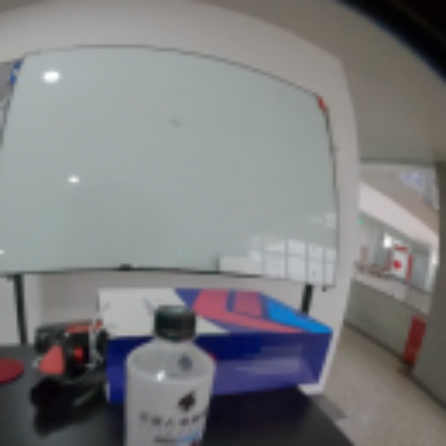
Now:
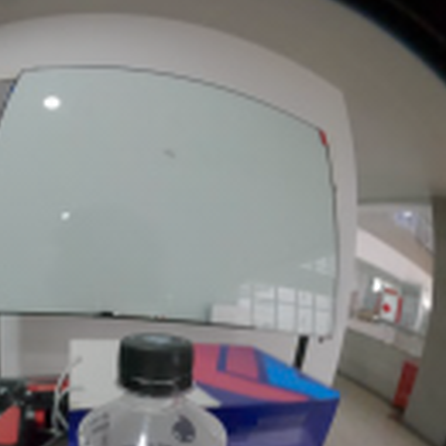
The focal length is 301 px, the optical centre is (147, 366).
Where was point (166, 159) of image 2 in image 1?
[171, 127]
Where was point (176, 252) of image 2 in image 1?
[186, 209]
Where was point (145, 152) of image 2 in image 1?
[151, 122]
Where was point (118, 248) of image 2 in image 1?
[132, 209]
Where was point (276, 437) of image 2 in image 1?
[276, 364]
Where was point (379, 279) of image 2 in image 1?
[389, 236]
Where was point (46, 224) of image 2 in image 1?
[64, 191]
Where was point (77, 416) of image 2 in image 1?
[120, 344]
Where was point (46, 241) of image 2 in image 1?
[65, 206]
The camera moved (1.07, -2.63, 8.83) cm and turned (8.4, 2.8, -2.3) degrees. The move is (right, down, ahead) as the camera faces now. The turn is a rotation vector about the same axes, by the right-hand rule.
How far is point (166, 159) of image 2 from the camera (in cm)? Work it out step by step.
In image 1: (171, 127)
Lens distortion: too large to triangulate
Estimated depth ≈ 71.9 cm
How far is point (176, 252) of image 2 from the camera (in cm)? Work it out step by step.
In image 1: (186, 209)
Lens distortion: too large to triangulate
Estimated depth ≈ 78.6 cm
